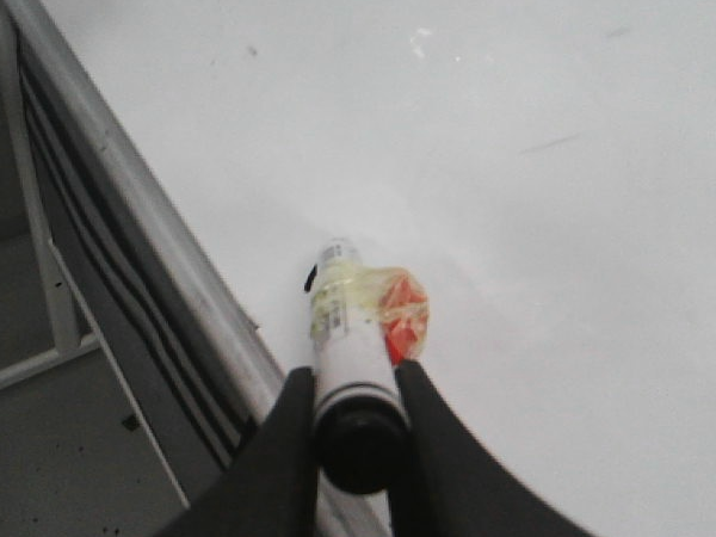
depth difference (the surface at (191,56) farther than the surface at (426,351)):
5.6 cm
point-to-point distance the surface at (644,326)–the surface at (426,351):
6.8 cm
sensor-to-surface at (248,123) distance:
24.3 cm
the surface at (423,323) to the surface at (494,329) dist:
6.3 cm
the surface at (248,123) / the surface at (191,56) distance:
4.7 cm
the surface at (644,326) observed depth:
16.9 cm
the surface at (494,329) distance from lens:
19.1 cm
the surface at (218,333) z distance from camera:
24.2 cm
